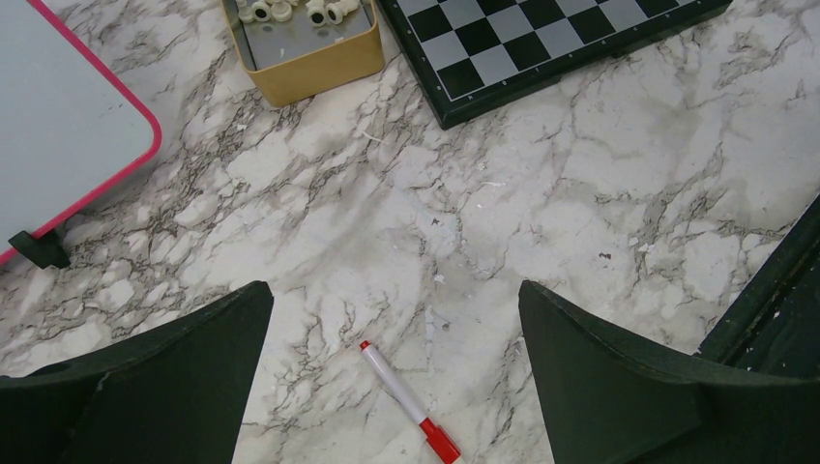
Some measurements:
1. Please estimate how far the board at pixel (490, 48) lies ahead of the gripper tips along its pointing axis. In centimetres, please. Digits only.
27.7
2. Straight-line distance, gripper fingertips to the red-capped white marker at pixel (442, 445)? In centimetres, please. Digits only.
19.1
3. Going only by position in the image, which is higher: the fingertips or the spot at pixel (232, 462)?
the fingertips
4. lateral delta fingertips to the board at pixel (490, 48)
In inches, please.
right: 3.0
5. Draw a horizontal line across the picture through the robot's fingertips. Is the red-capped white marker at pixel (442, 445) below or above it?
below
